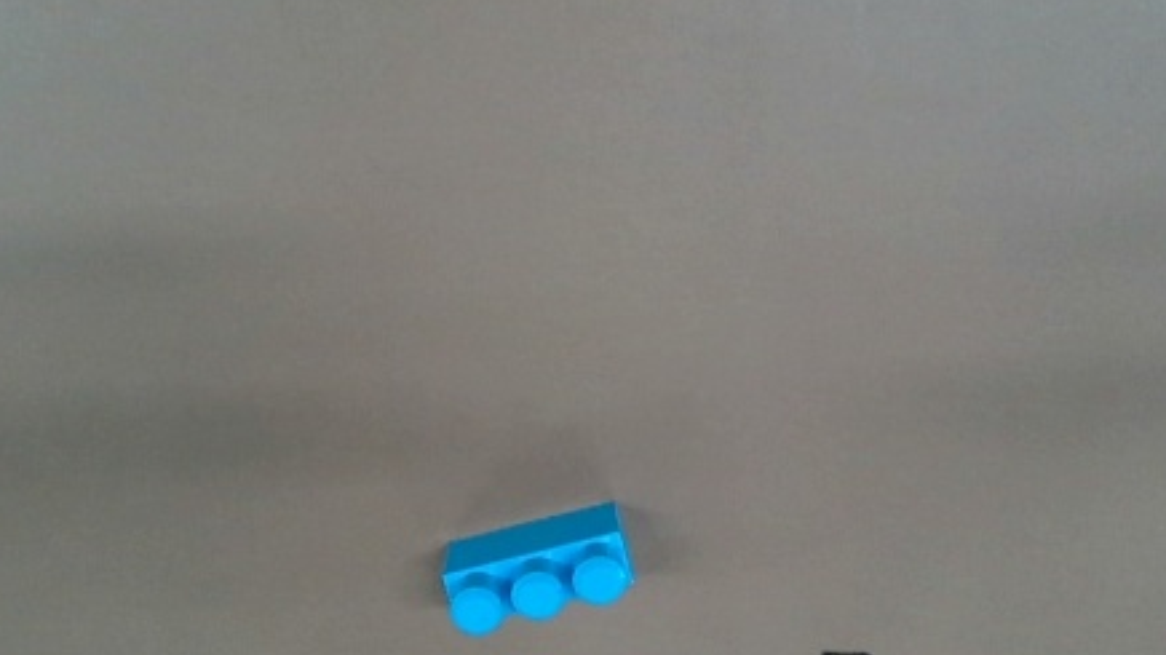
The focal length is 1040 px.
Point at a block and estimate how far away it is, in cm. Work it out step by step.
Position in the image: (525, 568)
Endpoints: (448, 592), (627, 548)
Apparent size = √((627 − 448)² + (592 − 548)²) = 184 px
Physical size ≈ 9.3 cm
Distance = focal length × physical size / apparent size = 1040 × 9.3 / 184 = 52.6 cm
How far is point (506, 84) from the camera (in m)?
0.509
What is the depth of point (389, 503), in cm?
55.5
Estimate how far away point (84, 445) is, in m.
0.540
